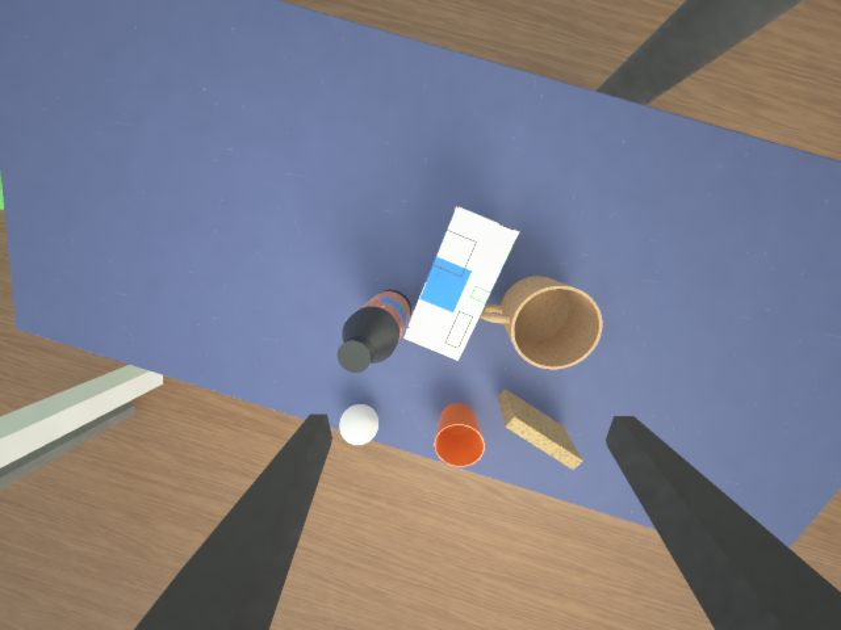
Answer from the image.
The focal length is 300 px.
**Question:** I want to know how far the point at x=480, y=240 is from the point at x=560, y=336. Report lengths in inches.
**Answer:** 7.6

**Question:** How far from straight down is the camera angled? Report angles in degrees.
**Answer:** 16

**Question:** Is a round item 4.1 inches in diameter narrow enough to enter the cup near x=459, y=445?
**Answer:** no

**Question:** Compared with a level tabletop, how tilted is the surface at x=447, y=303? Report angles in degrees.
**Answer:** 0

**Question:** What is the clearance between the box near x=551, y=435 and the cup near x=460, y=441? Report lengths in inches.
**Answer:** 1.4

